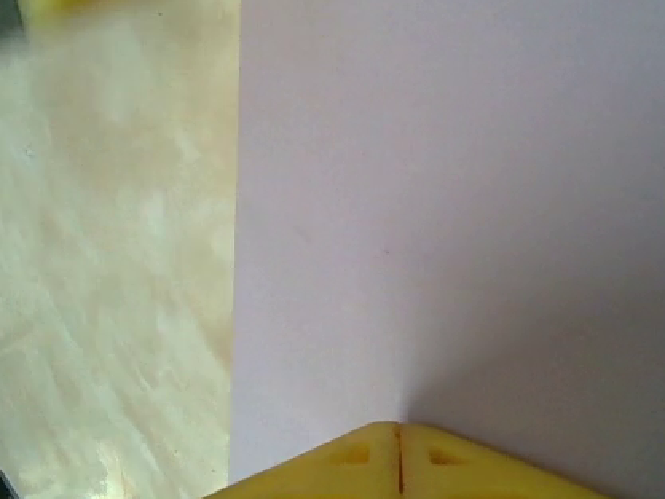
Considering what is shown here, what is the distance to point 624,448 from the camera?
68mm

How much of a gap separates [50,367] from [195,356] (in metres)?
0.103

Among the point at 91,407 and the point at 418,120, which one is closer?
the point at 418,120

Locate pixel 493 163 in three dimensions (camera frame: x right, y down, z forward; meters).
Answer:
(0.019, -0.010, 0.071)

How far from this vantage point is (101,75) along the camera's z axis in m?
0.140

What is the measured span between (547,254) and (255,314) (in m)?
0.062

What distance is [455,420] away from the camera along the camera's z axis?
86mm

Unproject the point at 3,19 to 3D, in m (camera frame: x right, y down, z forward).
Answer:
(-0.030, -0.021, 0.060)

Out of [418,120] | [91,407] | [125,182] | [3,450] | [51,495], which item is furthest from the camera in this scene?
[3,450]

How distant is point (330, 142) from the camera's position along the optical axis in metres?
0.091

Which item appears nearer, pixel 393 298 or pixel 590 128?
pixel 590 128

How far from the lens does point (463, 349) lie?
0.268ft

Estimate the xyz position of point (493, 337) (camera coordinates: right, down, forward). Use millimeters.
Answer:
(20, 11, 78)

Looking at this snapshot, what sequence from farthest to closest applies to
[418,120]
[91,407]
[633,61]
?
[91,407]
[418,120]
[633,61]

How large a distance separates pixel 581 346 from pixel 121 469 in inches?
6.24

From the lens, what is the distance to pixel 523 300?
73 mm

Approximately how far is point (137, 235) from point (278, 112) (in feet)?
0.202

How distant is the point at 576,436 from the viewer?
0.072m

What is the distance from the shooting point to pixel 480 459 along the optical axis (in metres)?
0.078

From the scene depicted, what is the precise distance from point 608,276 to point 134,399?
0.137 meters

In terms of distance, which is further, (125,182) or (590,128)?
(125,182)

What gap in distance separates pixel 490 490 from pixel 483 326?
0.019 meters

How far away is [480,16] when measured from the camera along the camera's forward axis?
0.068 meters
